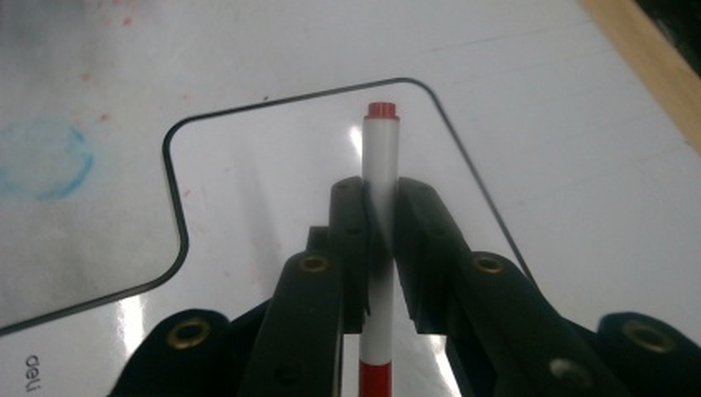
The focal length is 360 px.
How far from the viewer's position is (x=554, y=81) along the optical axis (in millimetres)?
259

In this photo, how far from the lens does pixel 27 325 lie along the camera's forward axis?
5.63 inches

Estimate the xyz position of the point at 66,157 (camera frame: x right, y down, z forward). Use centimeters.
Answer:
(-14.1, -2.0, 17.8)

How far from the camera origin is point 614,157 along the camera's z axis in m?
0.239

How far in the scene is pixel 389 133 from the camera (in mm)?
91

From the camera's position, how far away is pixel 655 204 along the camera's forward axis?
228mm

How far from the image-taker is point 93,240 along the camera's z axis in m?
0.164

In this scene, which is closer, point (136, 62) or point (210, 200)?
point (210, 200)

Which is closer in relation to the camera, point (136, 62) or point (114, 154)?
point (114, 154)

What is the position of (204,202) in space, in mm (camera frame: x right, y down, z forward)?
(-71, 2, 176)

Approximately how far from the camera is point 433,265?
0.076 m

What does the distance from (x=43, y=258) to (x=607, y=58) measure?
38.4 cm

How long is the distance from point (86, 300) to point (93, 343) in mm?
20

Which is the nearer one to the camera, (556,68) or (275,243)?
(275,243)

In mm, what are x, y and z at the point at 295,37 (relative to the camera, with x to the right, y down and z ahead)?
(-36, -105, 234)

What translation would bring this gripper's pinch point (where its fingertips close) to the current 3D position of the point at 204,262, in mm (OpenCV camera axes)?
(-75, 23, 52)

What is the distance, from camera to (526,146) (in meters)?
0.230

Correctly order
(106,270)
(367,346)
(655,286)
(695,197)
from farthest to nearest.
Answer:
(695,197) → (655,286) → (106,270) → (367,346)

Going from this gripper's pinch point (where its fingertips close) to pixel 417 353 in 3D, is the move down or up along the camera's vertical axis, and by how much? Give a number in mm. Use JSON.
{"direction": "down", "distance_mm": 64}

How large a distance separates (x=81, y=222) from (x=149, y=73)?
92mm

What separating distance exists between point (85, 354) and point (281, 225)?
9.4cm

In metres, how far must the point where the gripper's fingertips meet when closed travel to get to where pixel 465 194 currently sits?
0.107

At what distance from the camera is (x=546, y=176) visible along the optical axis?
22.2 cm

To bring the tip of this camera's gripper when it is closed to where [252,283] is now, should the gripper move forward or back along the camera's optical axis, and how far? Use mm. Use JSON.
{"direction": "forward", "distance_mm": 52}

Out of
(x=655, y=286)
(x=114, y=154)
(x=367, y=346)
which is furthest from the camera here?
(x=655, y=286)

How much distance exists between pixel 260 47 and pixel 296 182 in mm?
99
